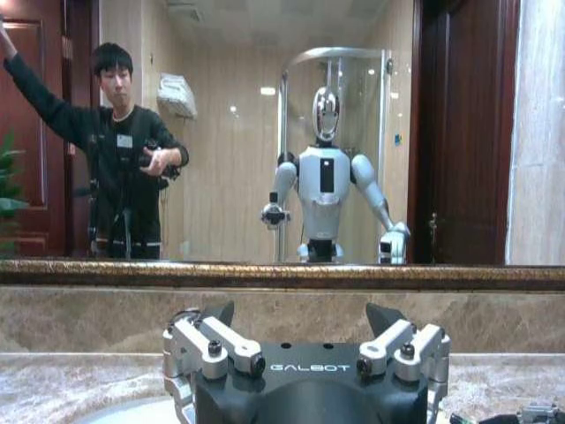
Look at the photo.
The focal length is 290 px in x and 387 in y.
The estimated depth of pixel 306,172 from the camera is 1.18 m.
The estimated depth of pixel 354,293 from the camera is 0.67 m.
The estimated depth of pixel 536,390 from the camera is 0.61 m.
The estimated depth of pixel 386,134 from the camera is 1.57 m.
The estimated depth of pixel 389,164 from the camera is 1.54 m.
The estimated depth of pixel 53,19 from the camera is 1.91 m.
